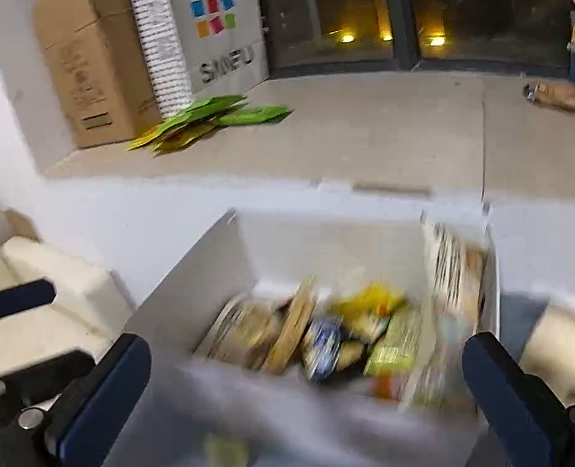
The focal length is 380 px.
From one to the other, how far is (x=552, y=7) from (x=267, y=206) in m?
0.742

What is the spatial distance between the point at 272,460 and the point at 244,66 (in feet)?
2.791

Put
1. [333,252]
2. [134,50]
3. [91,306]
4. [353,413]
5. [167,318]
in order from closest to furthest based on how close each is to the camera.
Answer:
[353,413], [167,318], [333,252], [134,50], [91,306]

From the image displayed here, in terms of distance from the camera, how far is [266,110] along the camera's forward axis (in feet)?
2.100

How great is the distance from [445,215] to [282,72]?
2.470 feet

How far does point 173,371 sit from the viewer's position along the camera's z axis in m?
0.276

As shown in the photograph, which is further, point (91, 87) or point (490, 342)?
point (91, 87)

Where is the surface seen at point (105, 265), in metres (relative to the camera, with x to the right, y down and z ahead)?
(-0.437, 0.077, 0.835)

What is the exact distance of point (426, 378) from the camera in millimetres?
238

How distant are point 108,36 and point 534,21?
0.896 metres

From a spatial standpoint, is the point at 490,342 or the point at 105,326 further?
the point at 105,326

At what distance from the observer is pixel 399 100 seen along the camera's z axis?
61.2 cm

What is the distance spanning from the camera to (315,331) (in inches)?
13.16

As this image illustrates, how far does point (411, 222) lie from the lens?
35.4cm

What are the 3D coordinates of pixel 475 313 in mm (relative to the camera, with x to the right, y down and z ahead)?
(141, 61, 255)

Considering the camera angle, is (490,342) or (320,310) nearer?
(490,342)

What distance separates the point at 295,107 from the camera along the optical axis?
2.259 ft

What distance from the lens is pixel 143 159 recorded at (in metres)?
0.634

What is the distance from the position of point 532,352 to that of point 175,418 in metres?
0.342

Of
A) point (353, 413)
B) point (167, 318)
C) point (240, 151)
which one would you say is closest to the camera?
point (353, 413)

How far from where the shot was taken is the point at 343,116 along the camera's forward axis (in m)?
0.588

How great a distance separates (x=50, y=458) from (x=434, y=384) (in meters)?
0.236

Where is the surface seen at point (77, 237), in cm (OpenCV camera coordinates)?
(-52.1, 1.2, 83.4)
